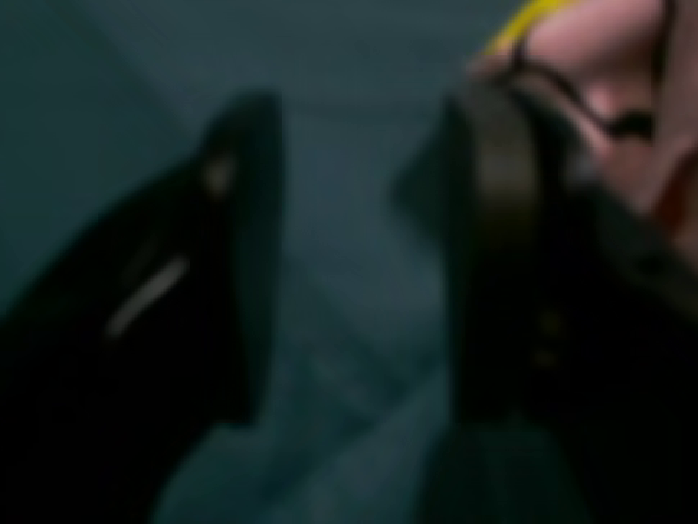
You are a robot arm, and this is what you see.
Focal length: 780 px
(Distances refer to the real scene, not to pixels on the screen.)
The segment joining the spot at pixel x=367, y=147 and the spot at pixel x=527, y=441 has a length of 7.5 cm.
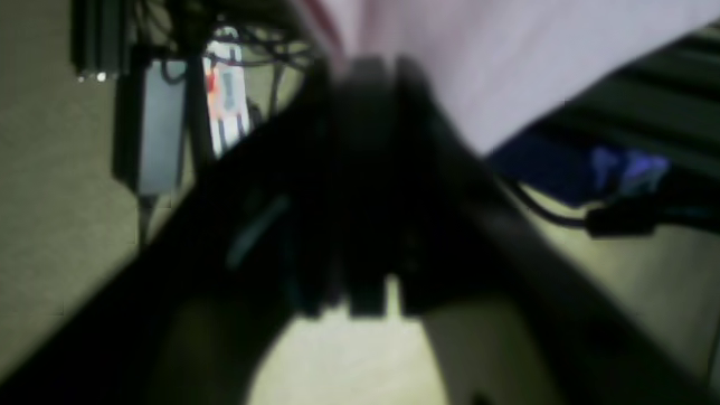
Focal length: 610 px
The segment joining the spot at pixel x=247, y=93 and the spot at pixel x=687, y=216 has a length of 72.8 cm.
